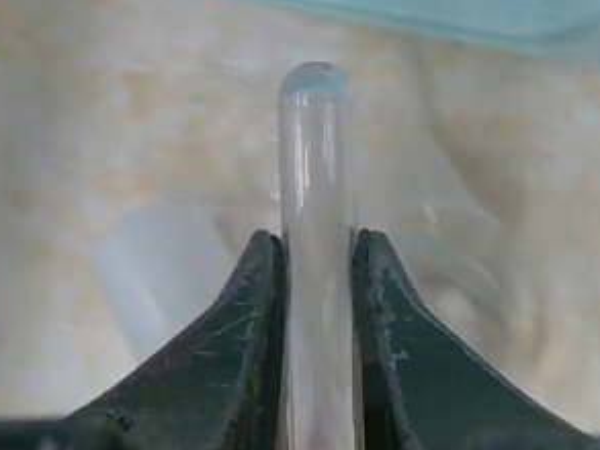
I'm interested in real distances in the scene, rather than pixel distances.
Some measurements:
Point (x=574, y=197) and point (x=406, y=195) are 7 centimeters apart.
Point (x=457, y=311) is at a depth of 38 centimeters.
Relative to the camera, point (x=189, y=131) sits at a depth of 45 centimeters.
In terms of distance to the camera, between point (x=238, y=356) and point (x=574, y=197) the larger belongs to point (x=574, y=197).
